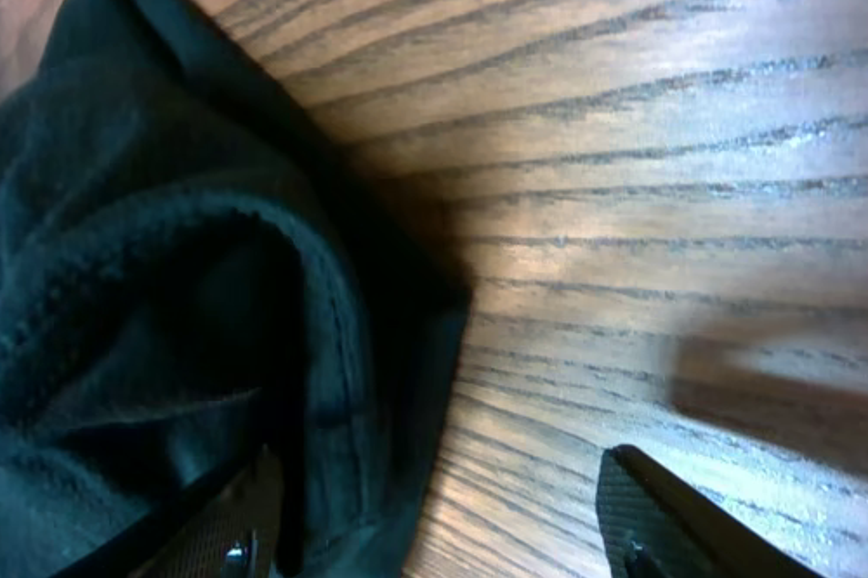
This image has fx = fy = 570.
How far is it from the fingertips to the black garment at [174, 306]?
0.072 meters.
